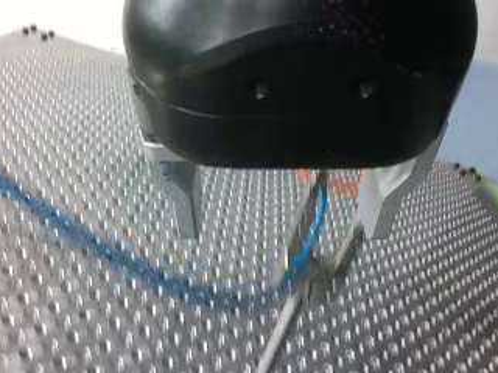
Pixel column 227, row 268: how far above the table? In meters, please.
~0.000m

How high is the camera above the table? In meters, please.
~0.244m

